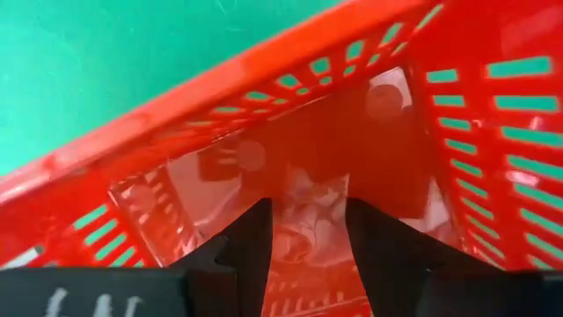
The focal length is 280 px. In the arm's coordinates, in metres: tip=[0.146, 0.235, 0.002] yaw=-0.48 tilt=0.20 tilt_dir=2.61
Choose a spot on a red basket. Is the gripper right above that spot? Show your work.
Red basket: pixel (369, 132)
Where the gripper would land: (311, 199)
Gap right in the image ≈ 0.020 m
Gap up in the image ≈ 0.029 m
Image right, in the arm's axes = (cos(yaw), sin(yaw)) = (cos(-0.48), sin(-0.48)) = (0.887, -0.462)
Image up, in the arm's axes = (-sin(yaw), cos(yaw)) = (0.462, 0.887)
Move = gap right * image right + gap up * image up = 0.020 * (0.887, -0.462) + 0.029 * (0.462, 0.887) = (0.031, 0.016) m
Goal = tip + move = (0.146, 0.235) + (0.031, 0.016) = (0.177, 0.251) m
Distance to move = sqrt(0.031^2 + 0.016^2) = 0.035 m
Lined up (within 0.02 m)? 0.035 >= 0.02, so no
